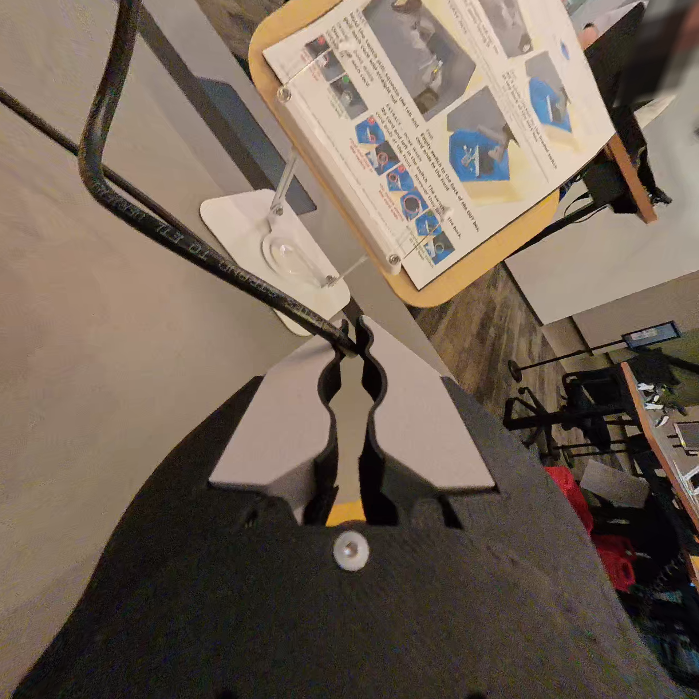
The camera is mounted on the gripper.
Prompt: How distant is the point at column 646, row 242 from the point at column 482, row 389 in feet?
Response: 10

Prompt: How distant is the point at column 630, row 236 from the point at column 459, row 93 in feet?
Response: 15

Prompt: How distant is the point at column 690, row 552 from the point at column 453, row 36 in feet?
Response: 10

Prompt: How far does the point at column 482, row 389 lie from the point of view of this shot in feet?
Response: 8

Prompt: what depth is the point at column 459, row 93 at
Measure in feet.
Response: 1

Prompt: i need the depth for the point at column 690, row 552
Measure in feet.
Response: 6

